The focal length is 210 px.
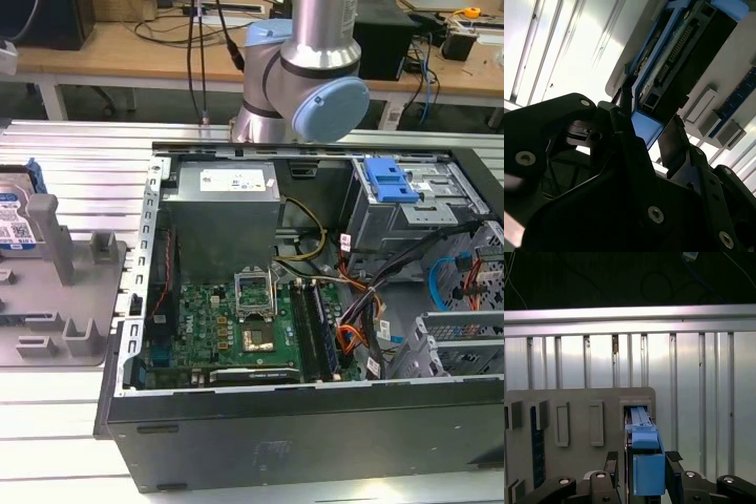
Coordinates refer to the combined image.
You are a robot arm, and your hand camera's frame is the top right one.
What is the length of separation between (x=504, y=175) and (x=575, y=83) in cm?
23.9

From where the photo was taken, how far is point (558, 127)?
0.285 feet

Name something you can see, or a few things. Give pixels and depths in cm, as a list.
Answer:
- disk [678, 63]: 11.6 cm

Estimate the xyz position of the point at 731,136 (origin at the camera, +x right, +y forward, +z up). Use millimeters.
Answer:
(143, 291, -15)

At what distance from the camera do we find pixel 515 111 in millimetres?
79

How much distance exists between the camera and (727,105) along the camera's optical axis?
11.04 inches

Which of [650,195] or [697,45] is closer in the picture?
[650,195]

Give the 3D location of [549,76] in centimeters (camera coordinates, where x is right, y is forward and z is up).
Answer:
(-10.7, 27.8, 6.6)

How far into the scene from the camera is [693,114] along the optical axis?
0.945 feet

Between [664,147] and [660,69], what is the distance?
0.052 meters

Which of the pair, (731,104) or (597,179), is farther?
(731,104)

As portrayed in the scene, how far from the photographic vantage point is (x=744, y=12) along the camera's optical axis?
0.094 metres

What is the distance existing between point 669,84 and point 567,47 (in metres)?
0.186

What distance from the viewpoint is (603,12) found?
239mm

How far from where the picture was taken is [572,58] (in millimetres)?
266

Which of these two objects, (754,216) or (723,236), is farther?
(754,216)

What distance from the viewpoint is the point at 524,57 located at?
0.870 feet

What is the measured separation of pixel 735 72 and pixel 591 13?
19.2 cm
